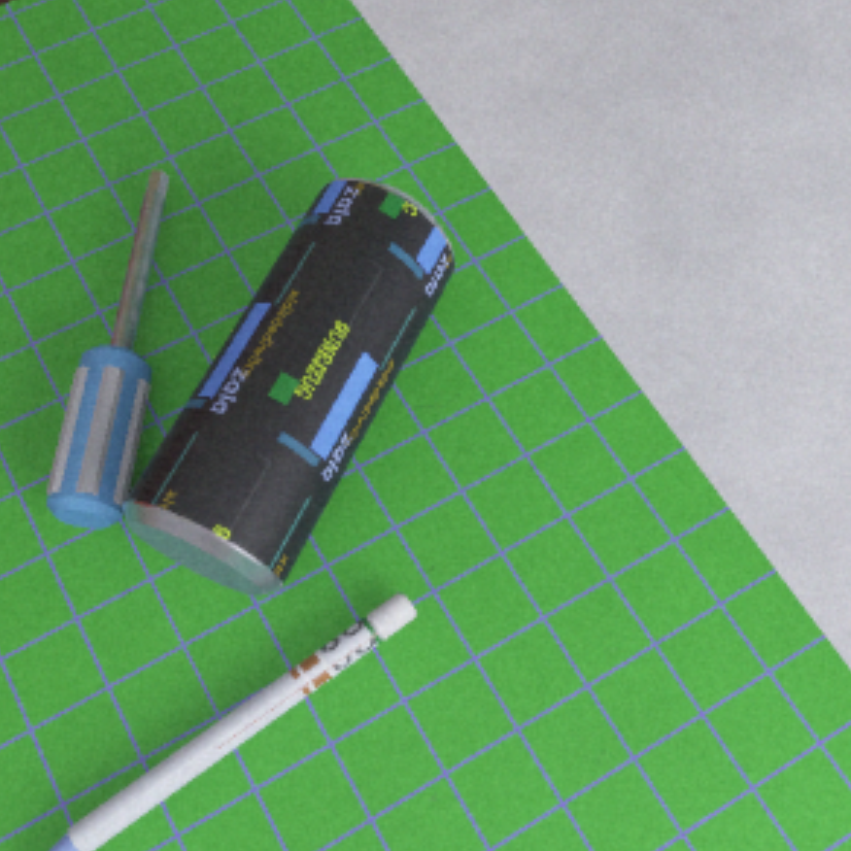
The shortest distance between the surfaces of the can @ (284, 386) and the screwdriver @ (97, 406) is 0.011 m.
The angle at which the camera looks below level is 64°.
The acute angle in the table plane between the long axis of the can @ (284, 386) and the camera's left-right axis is 64°.
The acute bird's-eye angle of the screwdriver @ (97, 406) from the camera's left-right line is 85°.
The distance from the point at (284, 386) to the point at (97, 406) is 0.072 m.
